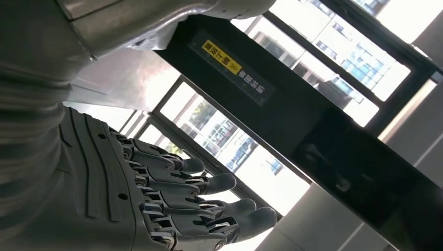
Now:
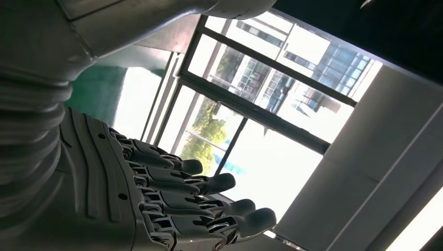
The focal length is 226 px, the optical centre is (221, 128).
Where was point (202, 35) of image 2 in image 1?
[183, 83]
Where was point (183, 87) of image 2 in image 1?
[151, 126]
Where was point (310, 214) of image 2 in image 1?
out of view
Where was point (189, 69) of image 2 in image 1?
[161, 111]
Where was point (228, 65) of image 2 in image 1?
[200, 115]
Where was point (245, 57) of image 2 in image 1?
[217, 112]
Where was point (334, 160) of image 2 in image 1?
[285, 234]
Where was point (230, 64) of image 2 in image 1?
[203, 114]
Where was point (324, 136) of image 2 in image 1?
[277, 206]
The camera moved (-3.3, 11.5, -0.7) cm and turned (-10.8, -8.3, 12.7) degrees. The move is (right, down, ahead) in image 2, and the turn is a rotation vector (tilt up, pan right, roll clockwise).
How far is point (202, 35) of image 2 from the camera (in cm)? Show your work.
Same point in image 1: (183, 83)
Lens distortion: small
Without the rotation = (183, 83) rotated by (10.8, 8.3, -12.7) degrees = (201, 44)
Parallax in y = 44 - 35 = 9 px, too small to triangulate
Estimated depth ≈ 276.6 cm
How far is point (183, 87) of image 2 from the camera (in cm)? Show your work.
Same point in image 1: (151, 126)
Lens distortion: small
Without the rotation = (151, 126) rotated by (10.8, 8.3, -12.7) degrees = (181, 96)
Parallax in y = 96 - 87 = 9 px, too small to triangulate
Estimated depth ≈ 287.7 cm
